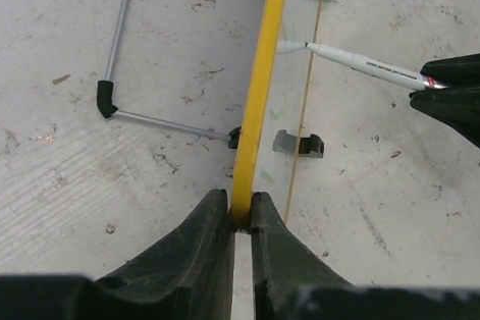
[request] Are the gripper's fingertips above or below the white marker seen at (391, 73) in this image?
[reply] below
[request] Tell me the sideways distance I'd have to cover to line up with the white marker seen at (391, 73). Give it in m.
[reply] 0.085 to the right
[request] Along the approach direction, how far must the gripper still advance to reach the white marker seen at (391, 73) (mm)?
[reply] 121
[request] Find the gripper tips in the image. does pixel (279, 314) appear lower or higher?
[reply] lower
